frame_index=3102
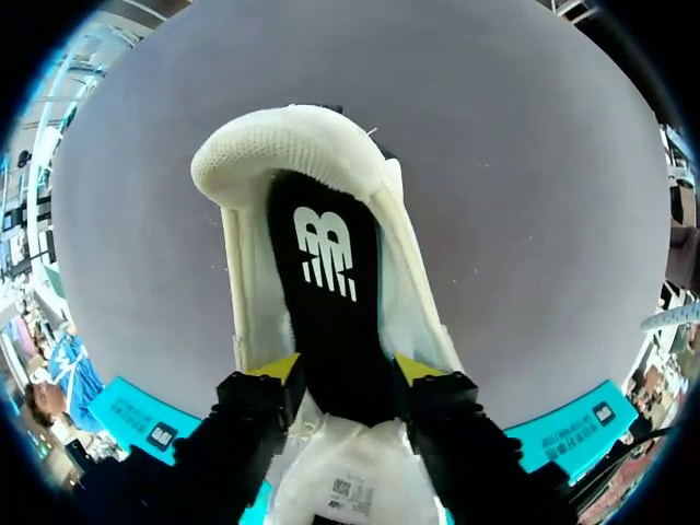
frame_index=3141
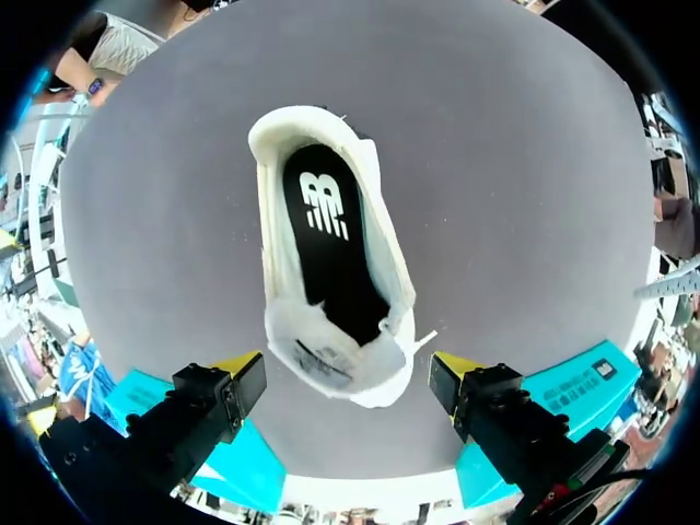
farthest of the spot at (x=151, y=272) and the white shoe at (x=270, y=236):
the spot at (x=151, y=272)
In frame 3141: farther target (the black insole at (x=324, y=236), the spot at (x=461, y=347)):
the spot at (x=461, y=347)
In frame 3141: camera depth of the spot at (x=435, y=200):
20.7 cm
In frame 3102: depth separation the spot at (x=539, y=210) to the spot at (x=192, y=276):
4.3 cm
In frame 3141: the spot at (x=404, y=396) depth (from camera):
28.1 cm
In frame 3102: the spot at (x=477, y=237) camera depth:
15.7 cm
